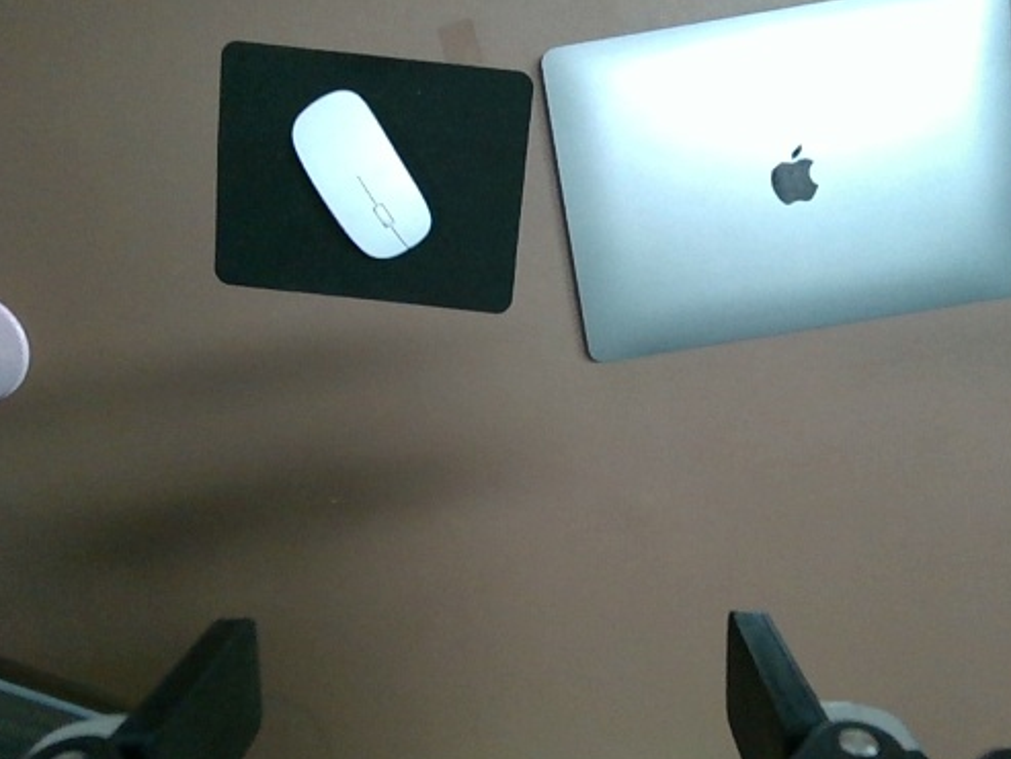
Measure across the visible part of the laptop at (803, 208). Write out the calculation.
Real size ≈ 21.0 cm
Endpoints: (771, 10), (823, 324)
Size in the image = √((823 - 771)² + (324 - 10)²) = 318 px
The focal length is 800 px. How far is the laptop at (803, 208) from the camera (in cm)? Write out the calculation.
Distance = focal length × real size / size in the image = 800 × 21.0 / 318 = 52.8 cm
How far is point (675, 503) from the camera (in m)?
0.58
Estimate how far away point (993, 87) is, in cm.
51.6
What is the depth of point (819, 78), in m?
0.51
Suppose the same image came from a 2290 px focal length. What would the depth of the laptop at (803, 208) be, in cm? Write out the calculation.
Distance = focal length × real size / size in the image = 2290 × 21.0 / 318 = 151.2 cm
